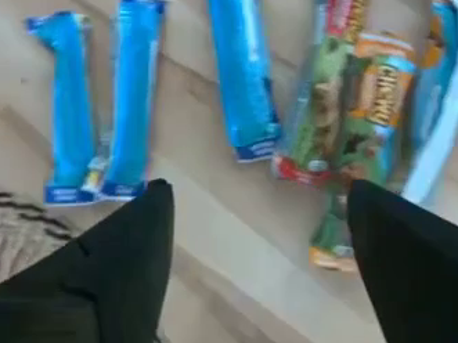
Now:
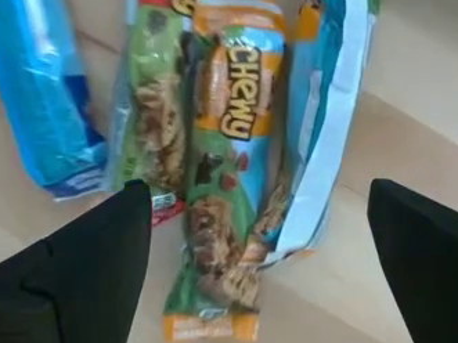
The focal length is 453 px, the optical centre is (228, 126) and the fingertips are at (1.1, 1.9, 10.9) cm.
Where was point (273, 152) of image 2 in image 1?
[397, 140]
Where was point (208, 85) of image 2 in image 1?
[361, 88]
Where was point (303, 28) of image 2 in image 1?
[428, 60]
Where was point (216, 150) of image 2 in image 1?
[363, 130]
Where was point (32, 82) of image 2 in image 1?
[242, 77]
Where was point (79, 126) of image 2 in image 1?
[267, 109]
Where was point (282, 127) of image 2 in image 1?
[406, 125]
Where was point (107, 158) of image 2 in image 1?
[281, 133]
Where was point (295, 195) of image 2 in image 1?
[416, 168]
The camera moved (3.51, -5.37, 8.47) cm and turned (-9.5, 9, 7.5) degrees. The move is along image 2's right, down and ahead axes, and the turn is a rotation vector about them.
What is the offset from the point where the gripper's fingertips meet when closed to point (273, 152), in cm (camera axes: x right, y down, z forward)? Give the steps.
In image 1: (397, 140)
Lens distortion: small
Corrected for the turn = (397, 140) rotated by (9.5, -9, -7.5) degrees = (317, 49)
Disparity in y = 49 - 152 = -103 px
Pixels from centre = 49 - 126 = -77 px
Depth = (focal length * move down - pixels from centre * move ahead) / disparity = (453 * (-5.37) - (-77) * 8.47) / (-103) = (-2432.61 - (-652.19)) / (-103) = -1780.42 / (-103) = 17.3 cm
Right of the camera = (x - centre x) * depth / focal length = (273 - 228) * 17.3 / 453 = 1.7 cm
Down from the camera = (y - centre y) * depth / focal length = (152 - 126) * 17.3 / 453 = 1.0 cm
Offset = (right, down, depth) - fingertips = (1.7, 1.0, 17.3) - (1.1, 1.9, 10.9) = (0.6, -0.9, 6.4) cm
Between the fingers? no
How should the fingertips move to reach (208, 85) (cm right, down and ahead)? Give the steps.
In image 1: (361, 88)
Lens distortion: small
Corrected for the turn = (361, 88) rotated by (9.5, -9, -7.5) degrees = (278, 1)
Disparity in y = 1 - 85 = -84 px
Pixels from centre = 1 - 126 = -125 px
Depth = (focal length * move down - pixels from centre * move ahead) / disparity = (453 * (-5.37) - (-125) * 8.47) / (-84) = (-2432.61 - (-1058.75)) / (-84) = -1373.86 / (-84) = 16.4 cm
Right of the camera = (x - centre x) * depth / focal length = (208 - 228) * 16.4 / 453 = -0.7 cm
Down from the camera = (y - centre y) * depth / focal length = (85 - 126) * 16.4 / 453 = -1.5 cm
Offset = (right, down, depth) - fingertips = (-0.7, -1.5, 16.4) - (1.1, 1.9, 10.9) = (-1.8, -3.4, 5.5) cm
Between the fingers? no
